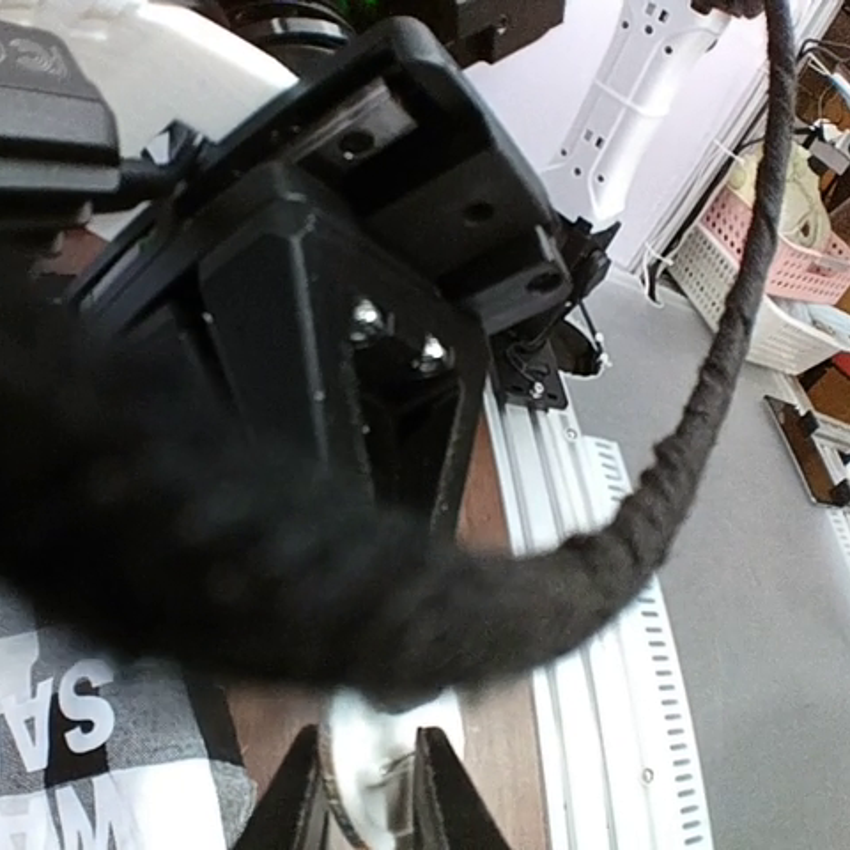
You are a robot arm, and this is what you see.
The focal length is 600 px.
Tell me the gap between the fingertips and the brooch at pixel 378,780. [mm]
The distance separating the brooch at pixel 378,780 from the fingertips is 12 mm.
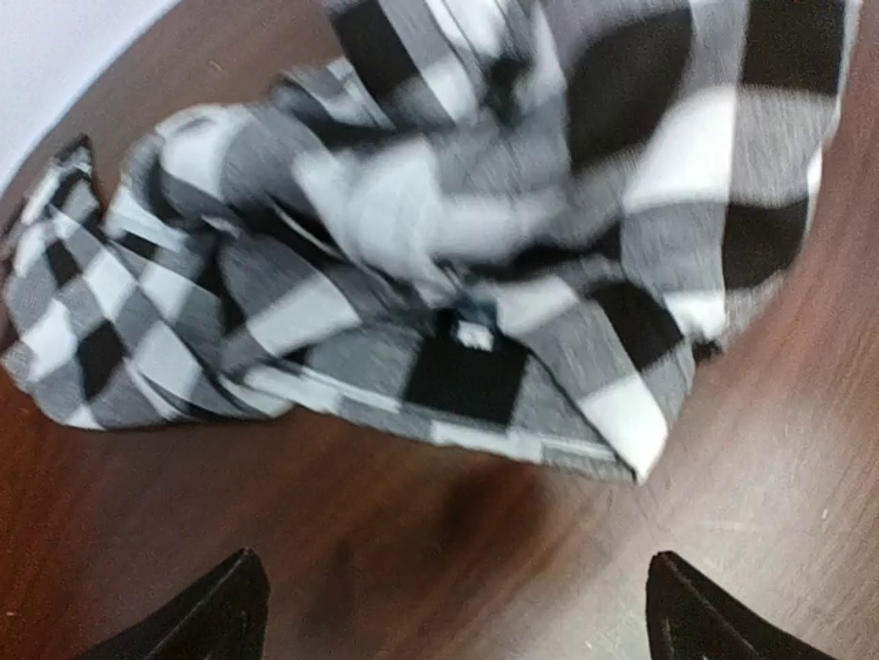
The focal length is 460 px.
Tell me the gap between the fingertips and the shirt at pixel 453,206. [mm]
The distance separating the shirt at pixel 453,206 from the fingertips is 91 mm.
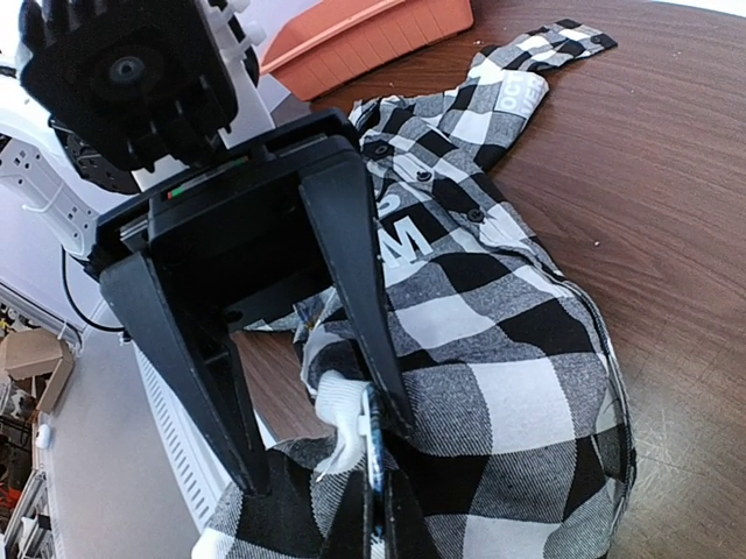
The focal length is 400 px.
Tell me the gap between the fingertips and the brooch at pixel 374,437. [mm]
The distance separating the brooch at pixel 374,437 from the fingertips is 15 mm.
